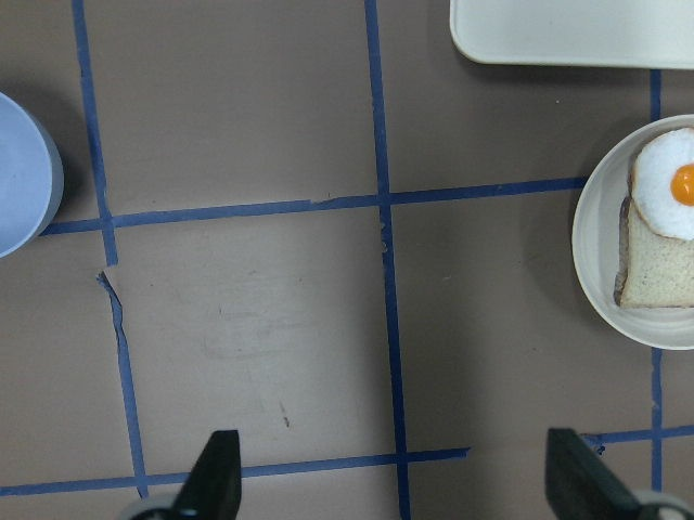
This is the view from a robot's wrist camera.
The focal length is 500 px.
**the bread relative to the jaws, all three axes please
[1] right: 24.9 cm / up: 2.6 cm / forward: 27.9 cm [2] left: 24.9 cm / up: 2.6 cm / forward: 27.9 cm [3] left: 24.9 cm / down: 2.6 cm / forward: 27.9 cm [4] right: 24.9 cm / down: 2.6 cm / forward: 27.9 cm**
1

